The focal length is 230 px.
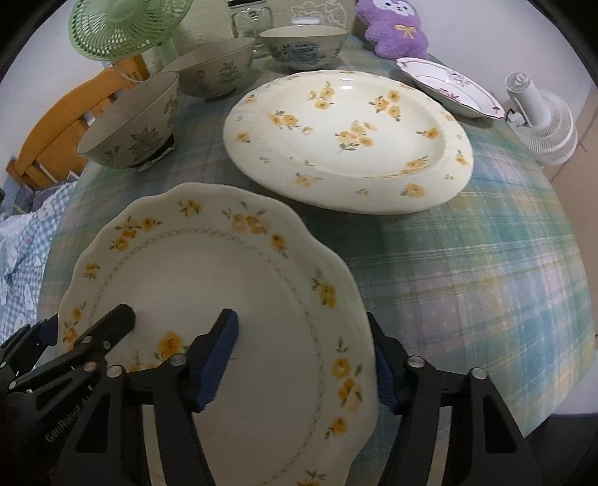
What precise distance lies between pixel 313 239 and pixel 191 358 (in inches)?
2.90

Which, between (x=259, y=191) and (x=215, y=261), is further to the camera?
(x=259, y=191)

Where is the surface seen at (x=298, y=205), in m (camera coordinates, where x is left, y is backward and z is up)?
(-0.001, -0.157, 0.035)

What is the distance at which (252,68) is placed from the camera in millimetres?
281

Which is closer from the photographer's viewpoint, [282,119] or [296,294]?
[296,294]

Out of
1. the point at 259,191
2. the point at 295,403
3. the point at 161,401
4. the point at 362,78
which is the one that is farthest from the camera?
the point at 362,78

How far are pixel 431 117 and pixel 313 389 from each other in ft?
0.747

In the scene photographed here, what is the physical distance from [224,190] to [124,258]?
9.1cm

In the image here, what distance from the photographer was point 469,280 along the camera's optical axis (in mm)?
127

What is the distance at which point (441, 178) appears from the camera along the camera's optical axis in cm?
11.9

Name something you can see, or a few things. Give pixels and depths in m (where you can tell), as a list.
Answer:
- pink-rimmed plate [447, 86]: 0.233 m
- large yellow-flowered plate [348, 137]: 0.177 m
- blue-patterned bowl [302, 45]
- green fan [123, 25]

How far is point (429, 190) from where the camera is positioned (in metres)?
0.116

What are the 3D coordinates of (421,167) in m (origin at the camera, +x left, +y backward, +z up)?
(-0.089, -0.139, 0.063)

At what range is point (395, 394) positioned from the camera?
63 mm

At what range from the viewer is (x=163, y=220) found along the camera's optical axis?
0.435 ft

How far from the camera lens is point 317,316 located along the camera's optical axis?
0.104 meters

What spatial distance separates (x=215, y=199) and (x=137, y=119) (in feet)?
0.354

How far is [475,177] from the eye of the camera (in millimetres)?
161
